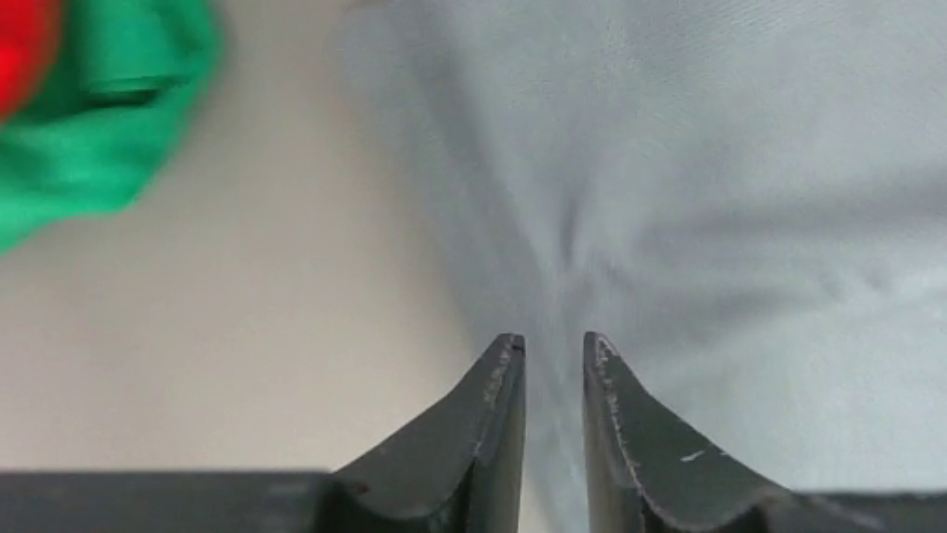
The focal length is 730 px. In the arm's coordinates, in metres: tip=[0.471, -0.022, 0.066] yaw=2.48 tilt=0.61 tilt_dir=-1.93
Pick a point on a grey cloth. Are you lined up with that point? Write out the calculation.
Grey cloth: pixel (774, 118)
Spot straight below the gripper: (588, 282)
Offset right in the picture ≈ 0.045 m
Offset up in the picture ≈ 0.044 m
Picture right, in the arm's axes = (cos(yaw), sin(yaw)) = (cos(2.48), sin(2.48)) = (-0.789, 0.614)
Picture up, in the arm's axes = (-sin(yaw), cos(yaw)) = (-0.614, -0.789)
Move = offset right × picture right + offset up × picture up = 0.045 × (-0.789, 0.614) + 0.044 × (-0.614, -0.789) = (-0.063, -0.007) m
New position = tip + move = (0.471, -0.022) + (-0.063, -0.007) = (0.408, -0.029) m
Length of the move = √((-0.063)² + (-0.007)²) = 0.063 m
Lined up (within 0.02 m)? 0.063 ≥ 0.02, so no
